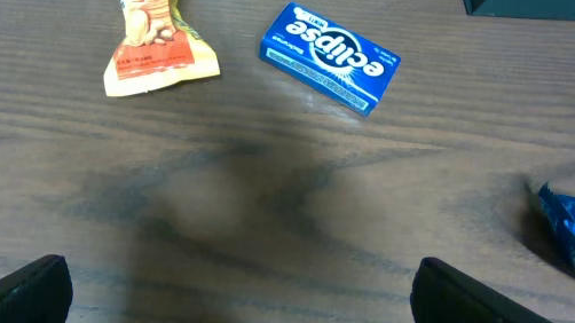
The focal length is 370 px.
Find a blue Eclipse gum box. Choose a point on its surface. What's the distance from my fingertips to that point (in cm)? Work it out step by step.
Where the fingertips would meet: pixel (235, 276), depth ≈ 9.5 cm
Blue Eclipse gum box: pixel (318, 52), depth ≈ 21.5 cm
Forward = object depth − fingertip depth = 21.5 − 9.5 = 12.0 cm
Right of the fingertips ≈ 4.7 cm
Down from the fingertips ≈ -8.7 cm
Straight-line distance = √(forward² + right² + down²) = √(12.0² + 4.7² + (-8.7)²) = 15.5 cm
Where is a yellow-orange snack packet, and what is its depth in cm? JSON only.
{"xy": [163, 56], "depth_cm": 21.0}
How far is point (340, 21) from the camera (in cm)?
25.4
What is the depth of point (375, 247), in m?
0.196
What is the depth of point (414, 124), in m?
0.226
